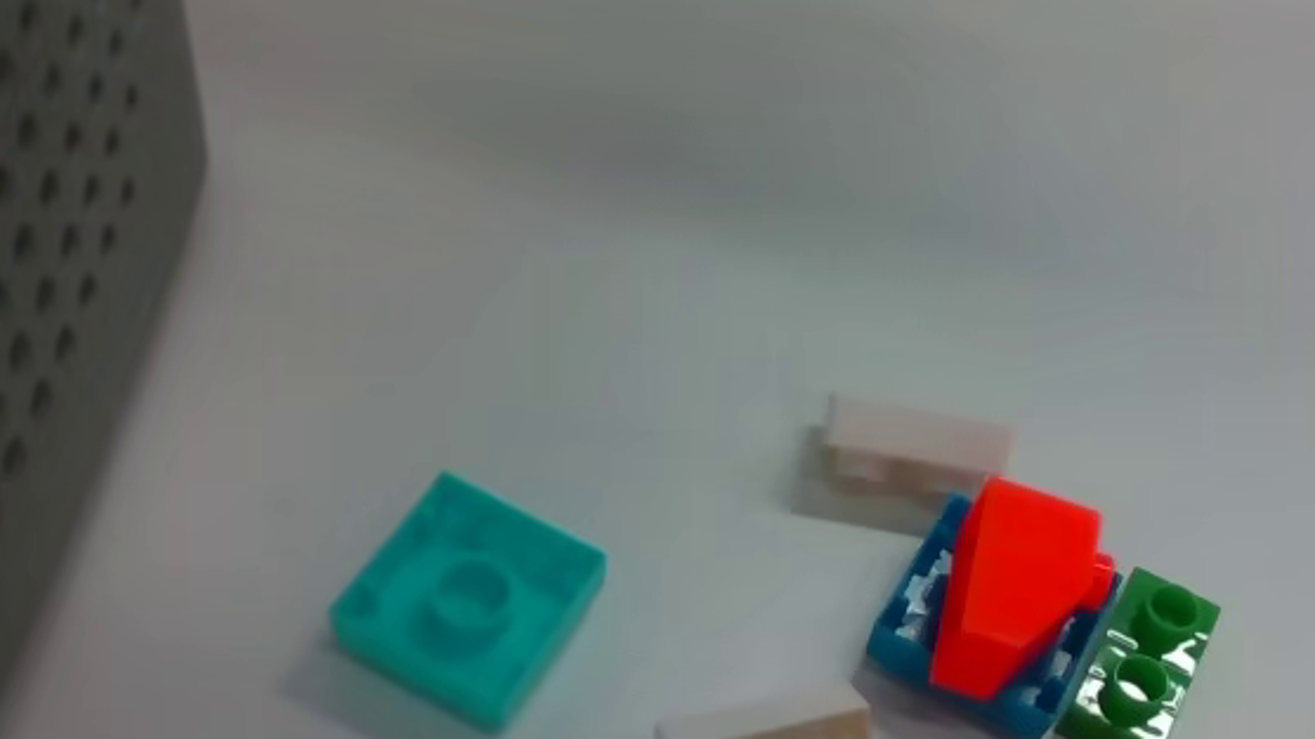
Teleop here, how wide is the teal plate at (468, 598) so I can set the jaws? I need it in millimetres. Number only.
33
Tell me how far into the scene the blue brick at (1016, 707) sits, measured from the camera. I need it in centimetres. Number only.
23
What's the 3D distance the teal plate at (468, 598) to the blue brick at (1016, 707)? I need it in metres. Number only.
0.09
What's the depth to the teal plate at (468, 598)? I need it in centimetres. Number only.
23
